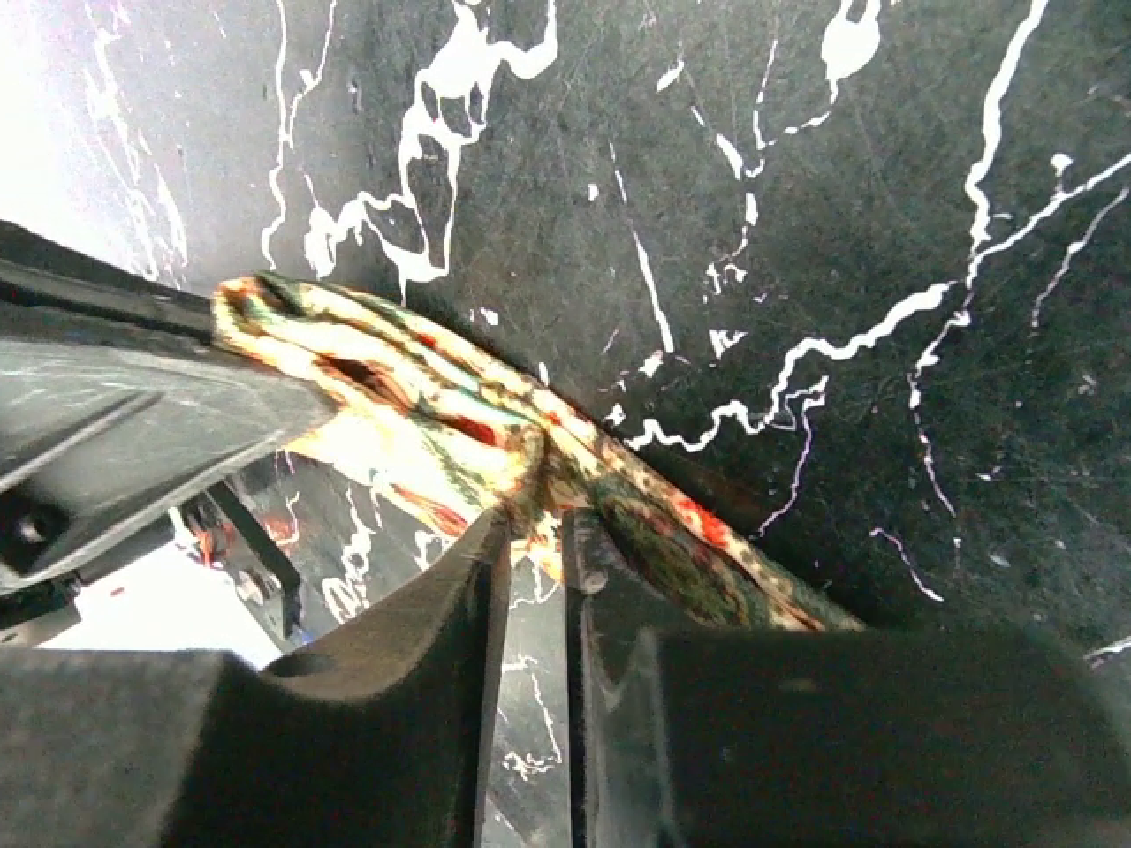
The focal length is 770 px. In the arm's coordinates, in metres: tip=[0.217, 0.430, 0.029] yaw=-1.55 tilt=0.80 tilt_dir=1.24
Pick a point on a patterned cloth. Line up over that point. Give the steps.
Patterned cloth: pixel (447, 433)
Where the gripper would land: (531, 522)
Offset right in the picture ≈ -0.019 m
Offset up in the picture ≈ 0.014 m
Picture right, in the arm's axes = (cos(yaw), sin(yaw)) = (cos(-1.55), sin(-1.55)) = (0.021, -1.000)
Picture up, in the arm's axes = (-sin(yaw), cos(yaw)) = (1.000, 0.021)
Move = offset right × picture right + offset up × picture up = -0.019 × (0.021, -1.000) + 0.014 × (1.000, 0.021) = (0.014, 0.019) m
New position = tip + move = (0.217, 0.430) + (0.014, 0.019) = (0.231, 0.449) m
Distance to move = √(0.014² + 0.019²) = 0.024 m
Lined up to begin with (within 0.02 m)? 0.024 ≥ 0.02, so no
